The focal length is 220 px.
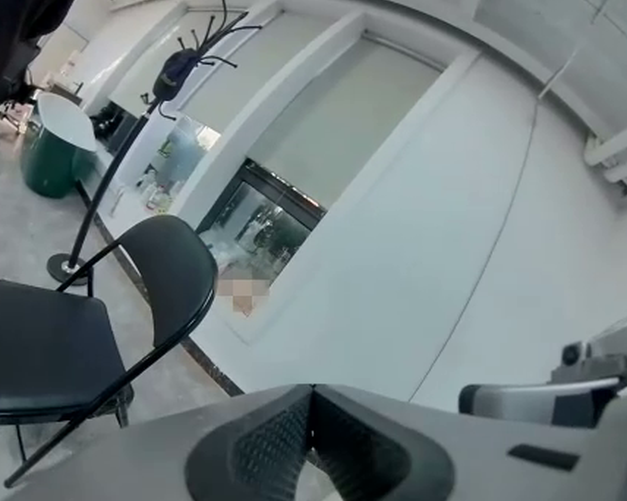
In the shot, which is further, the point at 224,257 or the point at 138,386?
the point at 224,257

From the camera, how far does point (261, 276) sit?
144.4cm

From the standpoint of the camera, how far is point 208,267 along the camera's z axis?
46.9cm

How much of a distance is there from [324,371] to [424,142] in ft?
4.185

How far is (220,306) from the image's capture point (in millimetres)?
1135

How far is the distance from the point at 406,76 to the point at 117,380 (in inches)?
80.88

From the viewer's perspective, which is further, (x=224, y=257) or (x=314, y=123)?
(x=314, y=123)

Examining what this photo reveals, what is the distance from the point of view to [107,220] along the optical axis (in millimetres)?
1428

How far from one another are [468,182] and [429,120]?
0.395 metres

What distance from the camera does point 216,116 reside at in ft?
4.891

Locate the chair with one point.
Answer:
(44, 358)

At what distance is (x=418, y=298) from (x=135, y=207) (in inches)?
75.90

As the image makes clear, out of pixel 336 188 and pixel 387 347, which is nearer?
pixel 387 347

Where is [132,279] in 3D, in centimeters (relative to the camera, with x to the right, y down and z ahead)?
(-127.1, 17.5, 128.6)

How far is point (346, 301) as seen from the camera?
3.350 ft

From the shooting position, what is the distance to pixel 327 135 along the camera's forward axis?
134.2cm

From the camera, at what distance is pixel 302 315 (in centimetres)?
105.1

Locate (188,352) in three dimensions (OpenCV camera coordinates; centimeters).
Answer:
(-75.7, 60.2, 113.7)
